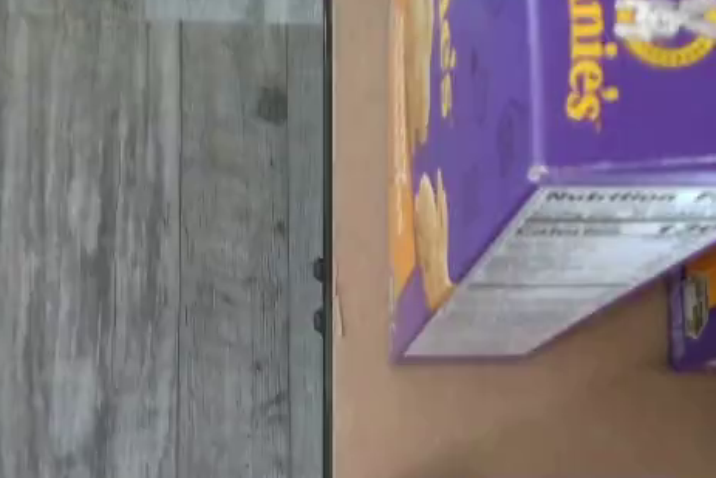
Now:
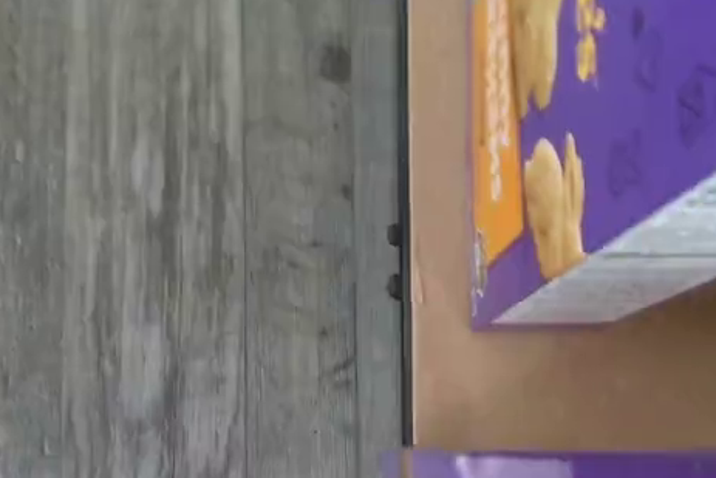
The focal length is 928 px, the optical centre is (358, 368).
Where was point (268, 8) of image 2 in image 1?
[205, 52]
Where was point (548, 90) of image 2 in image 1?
[425, 127]
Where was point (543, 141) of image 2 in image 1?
[424, 176]
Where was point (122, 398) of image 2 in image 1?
[53, 433]
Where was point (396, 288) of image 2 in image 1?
[320, 322]
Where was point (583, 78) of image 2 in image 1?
[445, 114]
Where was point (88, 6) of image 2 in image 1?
[29, 50]
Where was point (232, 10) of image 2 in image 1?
[170, 53]
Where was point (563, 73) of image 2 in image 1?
[433, 110]
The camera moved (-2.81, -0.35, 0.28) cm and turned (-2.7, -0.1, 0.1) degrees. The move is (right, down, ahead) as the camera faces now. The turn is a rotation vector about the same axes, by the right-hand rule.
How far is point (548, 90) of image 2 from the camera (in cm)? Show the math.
In image 1: (425, 127)
Lens distortion: small
With the camera's turn undone = (425, 127) rotated by (2.7, 0.1, -0.1) degrees = (427, 80)
Shift in x = 427 - 548 = -121 px
Pixels from centre = 427 - 358 = 69 px
Depth = (focal length · move right - pixels from centre · move ahead) / shift = (928 · (-2.81) - 69 · 0.28) / (-121) = (-2607.68 - 19.32) / (-121) = -2627 / (-121) = 21.7 cm
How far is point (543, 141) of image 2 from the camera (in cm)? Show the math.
In image 1: (424, 176)
Lens distortion: small
With the camera's turn undone = (424, 176) rotated by (2.7, 0.1, -0.1) degrees = (426, 130)
Shift in x = 426 - 543 = -117 px
Pixels from centre = 426 - 358 = 68 px
Depth = (focal length · move right - pixels from centre · move ahead) / shift = (928 · (-2.81) - 68 · 0.28) / (-117) = (-2607.68 - 19.04) / (-117) = -2626.72 / (-117) = 22.5 cm
